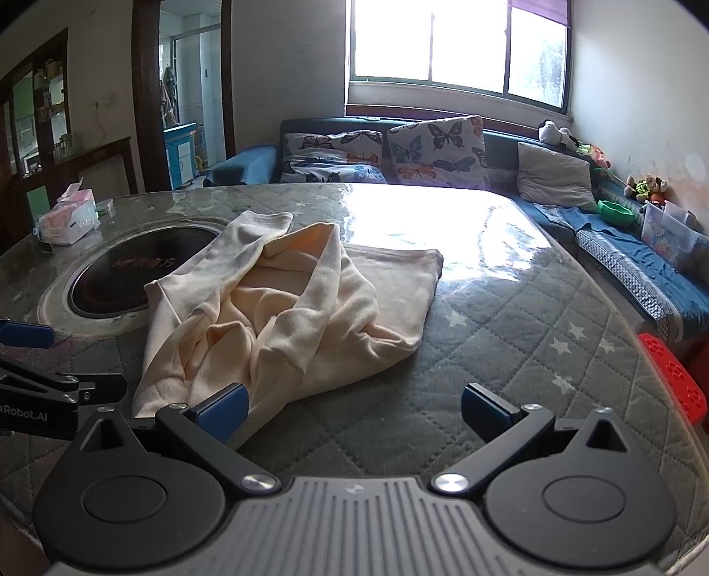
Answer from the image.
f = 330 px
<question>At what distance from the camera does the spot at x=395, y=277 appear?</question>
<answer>12.7 in</answer>
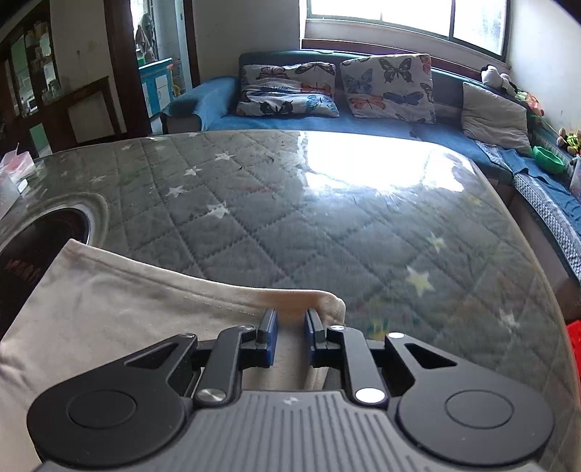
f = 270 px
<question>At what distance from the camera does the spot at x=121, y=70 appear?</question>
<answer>63.7 in</answer>
